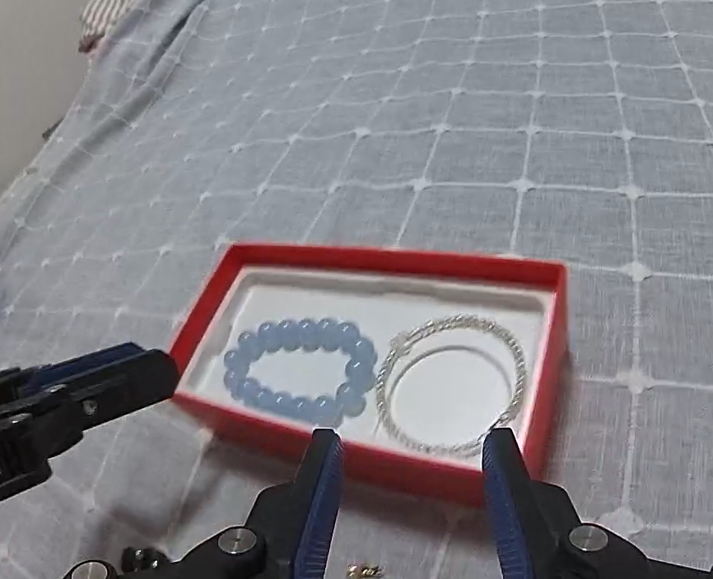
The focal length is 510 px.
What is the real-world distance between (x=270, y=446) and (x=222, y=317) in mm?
76

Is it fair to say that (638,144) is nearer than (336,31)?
Yes

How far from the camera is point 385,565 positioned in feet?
0.636

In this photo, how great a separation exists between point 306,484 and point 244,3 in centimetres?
92.4

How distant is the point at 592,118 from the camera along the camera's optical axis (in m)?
0.355

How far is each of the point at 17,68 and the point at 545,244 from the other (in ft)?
6.108

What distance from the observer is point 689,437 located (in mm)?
178

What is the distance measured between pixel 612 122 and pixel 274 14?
639 mm

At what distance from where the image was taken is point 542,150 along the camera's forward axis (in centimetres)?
34.4

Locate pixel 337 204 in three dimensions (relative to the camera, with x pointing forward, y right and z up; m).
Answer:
(0.373, -0.015, 0.063)

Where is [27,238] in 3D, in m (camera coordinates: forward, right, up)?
(0.593, -0.460, 0.075)

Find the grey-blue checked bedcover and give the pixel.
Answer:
(596, 89)

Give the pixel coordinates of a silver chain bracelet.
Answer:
(456, 385)

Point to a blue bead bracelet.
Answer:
(300, 335)

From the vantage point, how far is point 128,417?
300 mm

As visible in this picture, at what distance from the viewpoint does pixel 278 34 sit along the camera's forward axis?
73.7 centimetres

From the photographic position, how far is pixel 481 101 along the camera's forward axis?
0.416 meters

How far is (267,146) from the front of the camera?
0.480 m

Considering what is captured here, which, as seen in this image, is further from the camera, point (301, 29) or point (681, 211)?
point (301, 29)

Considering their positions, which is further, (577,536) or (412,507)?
(412,507)
